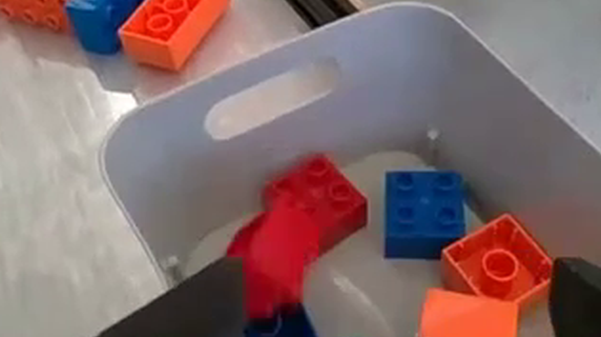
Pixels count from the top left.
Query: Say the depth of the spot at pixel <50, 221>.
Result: About 29.1 centimeters
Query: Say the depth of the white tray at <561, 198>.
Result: About 20.8 centimeters
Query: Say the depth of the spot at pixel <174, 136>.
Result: About 22.6 centimeters
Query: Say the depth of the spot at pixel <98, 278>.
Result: About 26.9 centimeters
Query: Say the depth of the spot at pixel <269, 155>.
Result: About 25.6 centimeters
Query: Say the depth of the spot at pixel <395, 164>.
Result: About 28.0 centimeters
